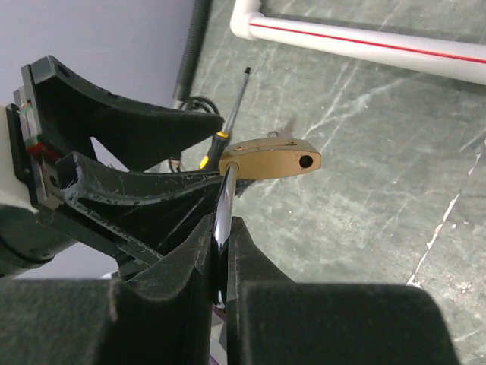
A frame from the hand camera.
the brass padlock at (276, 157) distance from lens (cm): 18.6
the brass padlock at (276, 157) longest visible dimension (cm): 5.8
